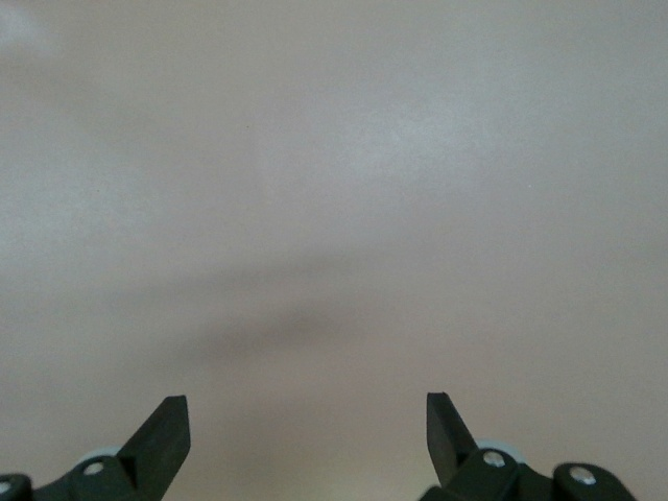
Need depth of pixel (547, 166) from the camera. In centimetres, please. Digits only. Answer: 58.0
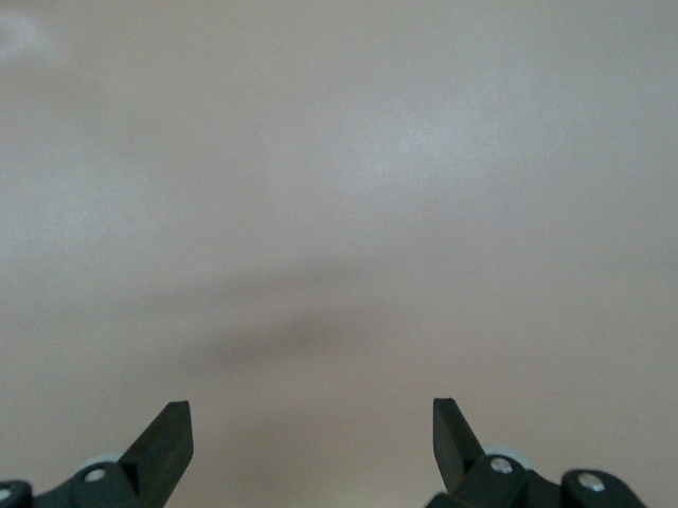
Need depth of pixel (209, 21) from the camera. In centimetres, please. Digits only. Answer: 57.6
